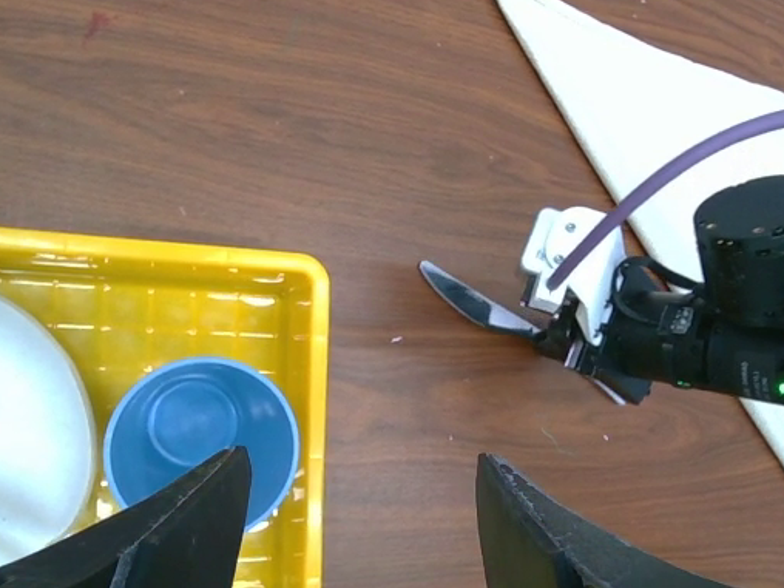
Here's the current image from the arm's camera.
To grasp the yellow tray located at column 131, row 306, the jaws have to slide left.
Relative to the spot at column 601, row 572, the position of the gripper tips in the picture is higher.
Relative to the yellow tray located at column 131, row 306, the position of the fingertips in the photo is lower.
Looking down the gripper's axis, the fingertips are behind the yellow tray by 203 mm.
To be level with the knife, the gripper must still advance 253 mm.
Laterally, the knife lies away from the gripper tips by 70 mm right.
